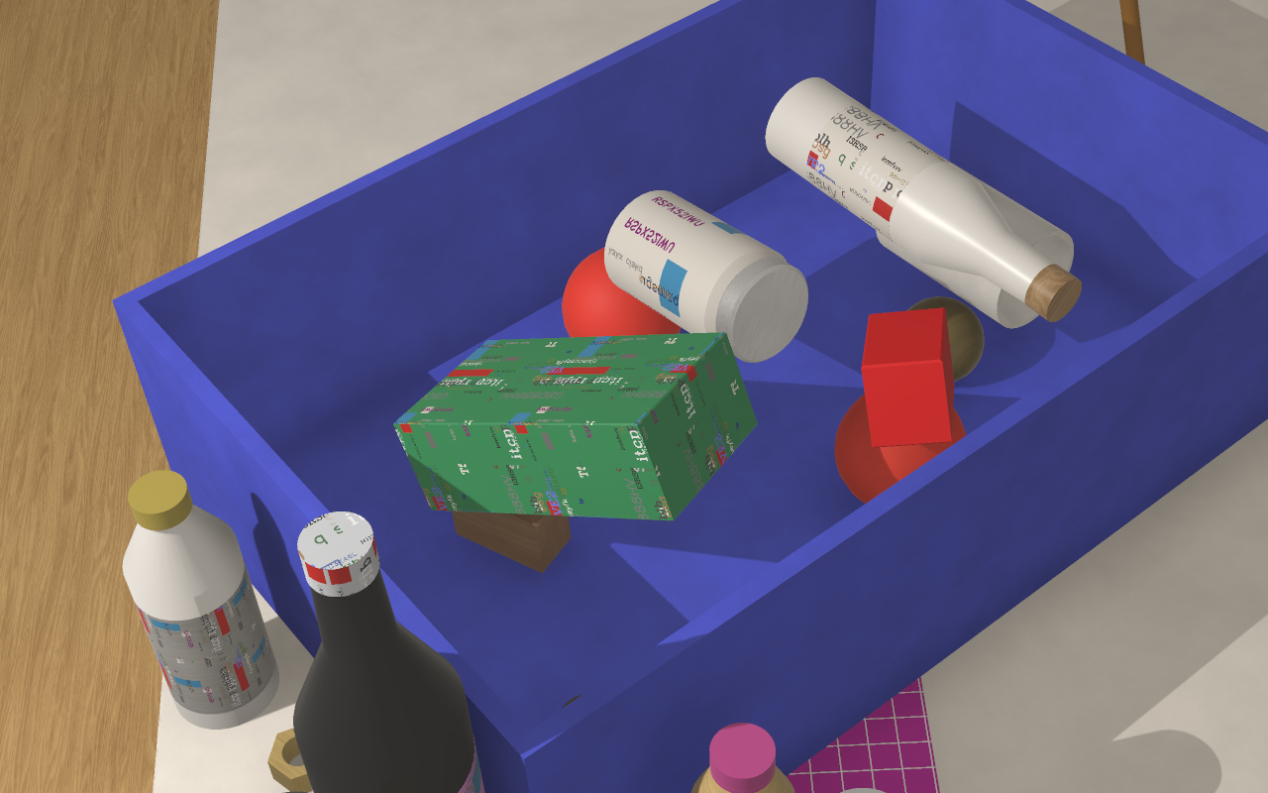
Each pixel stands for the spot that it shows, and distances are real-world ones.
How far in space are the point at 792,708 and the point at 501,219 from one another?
402 mm

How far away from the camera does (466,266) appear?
1167mm

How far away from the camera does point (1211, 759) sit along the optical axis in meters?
0.963

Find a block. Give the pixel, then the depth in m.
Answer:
(908,378), 0.975 m

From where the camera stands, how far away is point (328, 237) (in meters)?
1.076

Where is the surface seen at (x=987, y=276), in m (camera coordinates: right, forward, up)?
(0.212, 1.071, 0.072)

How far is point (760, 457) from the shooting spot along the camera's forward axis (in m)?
1.129

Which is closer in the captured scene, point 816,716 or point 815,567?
point 815,567

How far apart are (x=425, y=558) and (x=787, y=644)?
0.287 m

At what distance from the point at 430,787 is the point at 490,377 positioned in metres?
0.318

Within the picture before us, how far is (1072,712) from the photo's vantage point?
98.9 cm

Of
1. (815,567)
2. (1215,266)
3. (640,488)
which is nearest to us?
(815,567)

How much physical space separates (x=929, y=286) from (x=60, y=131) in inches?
72.88

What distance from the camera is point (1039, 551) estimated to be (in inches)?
40.10

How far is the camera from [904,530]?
35.28 inches

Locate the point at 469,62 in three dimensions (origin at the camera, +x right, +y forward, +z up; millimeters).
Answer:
(-135, 1461, 273)

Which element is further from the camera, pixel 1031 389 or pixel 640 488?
pixel 1031 389

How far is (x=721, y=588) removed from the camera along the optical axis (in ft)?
3.466
